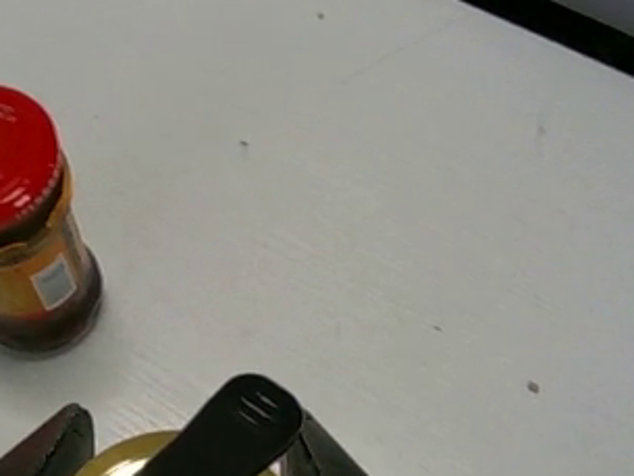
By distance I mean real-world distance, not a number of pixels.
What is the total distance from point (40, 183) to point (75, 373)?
5.30 inches

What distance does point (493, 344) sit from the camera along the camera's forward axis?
0.431 meters

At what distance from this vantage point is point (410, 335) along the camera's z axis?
1.407 ft

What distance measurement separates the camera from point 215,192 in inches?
18.13

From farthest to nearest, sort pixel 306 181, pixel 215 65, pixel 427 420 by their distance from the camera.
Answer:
1. pixel 215 65
2. pixel 306 181
3. pixel 427 420

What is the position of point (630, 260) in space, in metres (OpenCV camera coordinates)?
(0.169, 0.014, 0.465)

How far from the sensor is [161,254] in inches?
17.25

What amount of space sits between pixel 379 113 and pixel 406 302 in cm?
12.4

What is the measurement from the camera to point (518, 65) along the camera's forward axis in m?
0.527

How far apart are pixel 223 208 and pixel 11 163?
16.9 centimetres

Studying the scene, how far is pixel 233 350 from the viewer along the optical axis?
1.360ft

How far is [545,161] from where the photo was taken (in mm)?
493

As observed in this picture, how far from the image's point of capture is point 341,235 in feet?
1.492

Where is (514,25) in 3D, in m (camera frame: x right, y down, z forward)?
(0.121, -0.130, 0.542)

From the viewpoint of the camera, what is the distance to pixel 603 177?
491 mm

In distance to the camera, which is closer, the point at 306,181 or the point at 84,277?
the point at 84,277

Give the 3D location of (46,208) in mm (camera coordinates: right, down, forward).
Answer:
(-105, -11, 310)

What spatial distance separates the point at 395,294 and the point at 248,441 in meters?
0.352

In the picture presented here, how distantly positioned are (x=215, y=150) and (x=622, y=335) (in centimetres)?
24.3

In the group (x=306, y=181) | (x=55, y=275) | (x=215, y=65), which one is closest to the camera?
(x=55, y=275)

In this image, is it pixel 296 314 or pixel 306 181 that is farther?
pixel 306 181

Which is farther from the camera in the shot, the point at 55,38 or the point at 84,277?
the point at 55,38

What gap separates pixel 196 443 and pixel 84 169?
0.396m
